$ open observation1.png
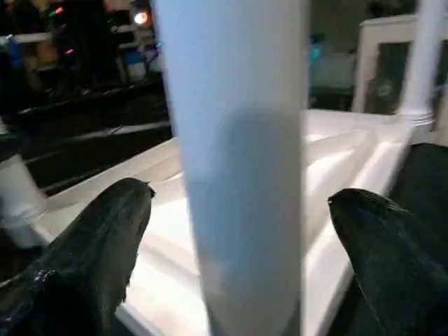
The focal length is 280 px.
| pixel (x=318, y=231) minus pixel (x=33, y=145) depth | -40 cm |
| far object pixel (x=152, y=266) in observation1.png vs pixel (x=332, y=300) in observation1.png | pixel (x=152, y=266) in observation1.png |
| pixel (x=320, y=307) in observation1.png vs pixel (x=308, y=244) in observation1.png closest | pixel (x=320, y=307) in observation1.png |
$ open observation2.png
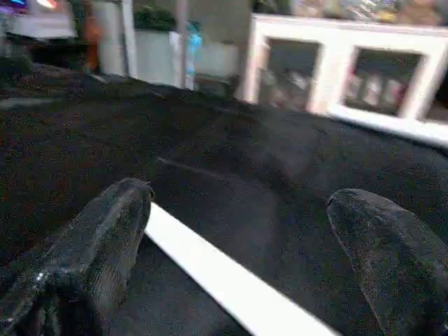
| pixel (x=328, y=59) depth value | 109 cm |
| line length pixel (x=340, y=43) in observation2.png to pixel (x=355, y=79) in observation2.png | 18 cm |
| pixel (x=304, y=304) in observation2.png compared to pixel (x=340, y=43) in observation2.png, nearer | pixel (x=304, y=304) in observation2.png |
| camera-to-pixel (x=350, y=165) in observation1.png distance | 37 cm |
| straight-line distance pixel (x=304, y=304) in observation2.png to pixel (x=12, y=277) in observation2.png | 20 cm |
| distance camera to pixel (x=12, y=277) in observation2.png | 19 cm |
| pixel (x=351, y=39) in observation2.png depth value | 102 cm |
